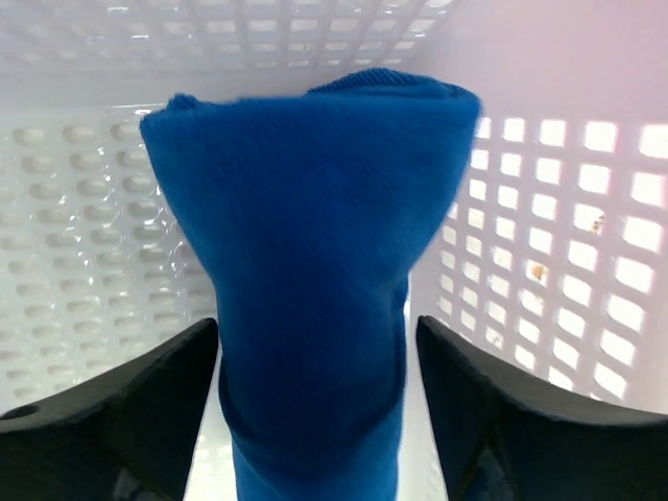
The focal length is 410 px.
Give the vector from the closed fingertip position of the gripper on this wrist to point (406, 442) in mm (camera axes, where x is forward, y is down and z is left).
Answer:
(75, 79, -44)

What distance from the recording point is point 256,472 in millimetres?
120

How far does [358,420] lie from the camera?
0.383ft

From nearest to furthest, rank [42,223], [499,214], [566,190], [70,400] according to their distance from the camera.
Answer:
[70,400], [566,190], [499,214], [42,223]

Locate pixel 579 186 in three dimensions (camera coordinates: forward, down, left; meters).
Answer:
(0.103, -0.017, -0.061)

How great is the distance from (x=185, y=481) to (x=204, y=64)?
0.127 meters

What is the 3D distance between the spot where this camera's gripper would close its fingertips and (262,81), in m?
0.090

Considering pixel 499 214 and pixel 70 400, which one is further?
pixel 499 214

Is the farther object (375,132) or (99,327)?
(99,327)

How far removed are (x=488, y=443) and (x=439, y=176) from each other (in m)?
0.059

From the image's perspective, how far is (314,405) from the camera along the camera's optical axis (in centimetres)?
11.2

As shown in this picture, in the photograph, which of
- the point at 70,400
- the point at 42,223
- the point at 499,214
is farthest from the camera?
the point at 42,223

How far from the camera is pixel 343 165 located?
8.7cm

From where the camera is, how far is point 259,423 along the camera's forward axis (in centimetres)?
11.3

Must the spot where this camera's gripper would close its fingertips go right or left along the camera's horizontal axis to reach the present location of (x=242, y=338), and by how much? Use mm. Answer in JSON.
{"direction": "left", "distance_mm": 17}

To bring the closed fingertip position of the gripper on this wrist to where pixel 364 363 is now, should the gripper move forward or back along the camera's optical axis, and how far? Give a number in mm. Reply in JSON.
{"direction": "back", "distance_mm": 37}

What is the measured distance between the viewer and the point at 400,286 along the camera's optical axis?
0.376 ft

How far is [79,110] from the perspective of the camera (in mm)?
142

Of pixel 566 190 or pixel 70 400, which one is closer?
pixel 70 400

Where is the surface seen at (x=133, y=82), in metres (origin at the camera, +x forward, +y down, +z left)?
(0.139, -0.059, 0.072)

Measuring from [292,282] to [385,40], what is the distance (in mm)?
79

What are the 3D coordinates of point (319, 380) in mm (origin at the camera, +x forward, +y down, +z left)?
(109, 34, 6)

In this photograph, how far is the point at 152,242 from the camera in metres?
0.163

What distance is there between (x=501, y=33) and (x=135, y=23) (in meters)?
0.093

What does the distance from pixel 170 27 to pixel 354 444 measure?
0.124 meters

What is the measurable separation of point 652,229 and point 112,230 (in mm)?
173

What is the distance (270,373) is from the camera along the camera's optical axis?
10.7 cm
